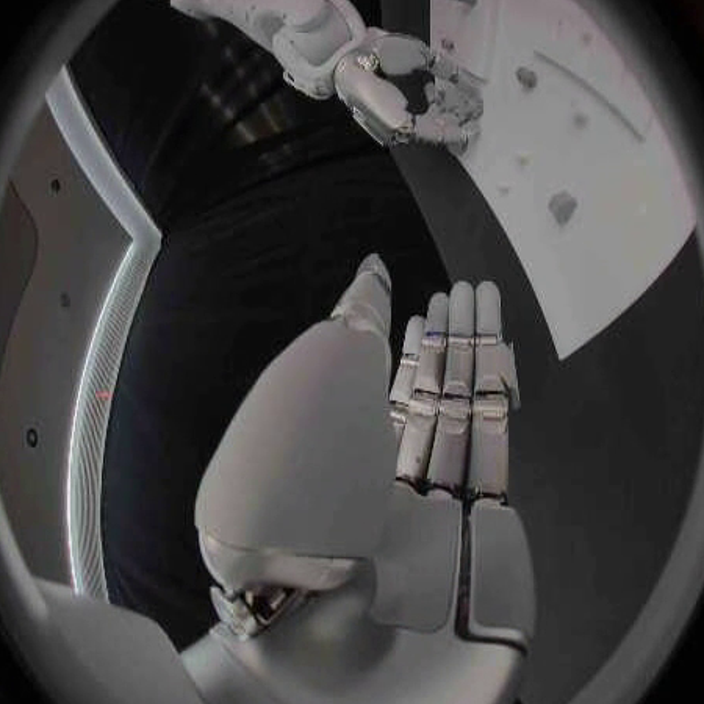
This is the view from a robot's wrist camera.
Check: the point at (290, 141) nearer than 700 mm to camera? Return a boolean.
false
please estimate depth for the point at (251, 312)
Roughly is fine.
901 mm
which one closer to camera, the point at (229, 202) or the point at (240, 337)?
the point at (240, 337)
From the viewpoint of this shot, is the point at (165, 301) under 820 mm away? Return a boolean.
false
